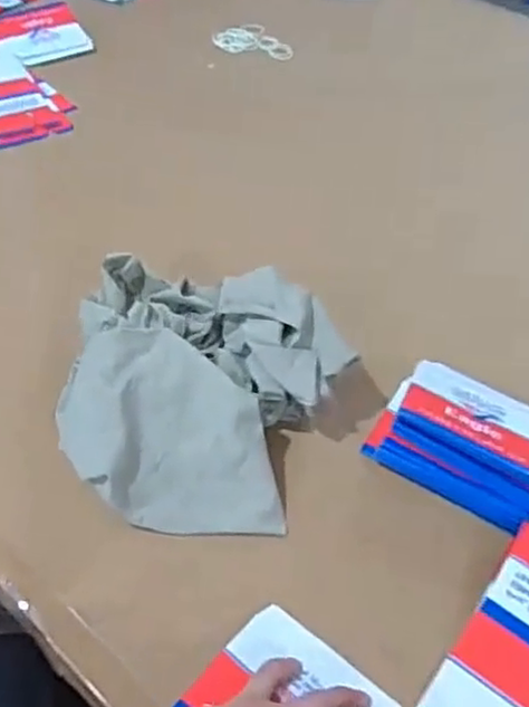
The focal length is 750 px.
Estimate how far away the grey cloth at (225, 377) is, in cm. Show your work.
Edges: (72, 363), (353, 363)
Real span ≈ 23.1 cm
Span in the image = 353 - 72 = 281 px
Depth = focal length * real span / span in the image = 750 * 23.1 / 281 = 61.7 cm
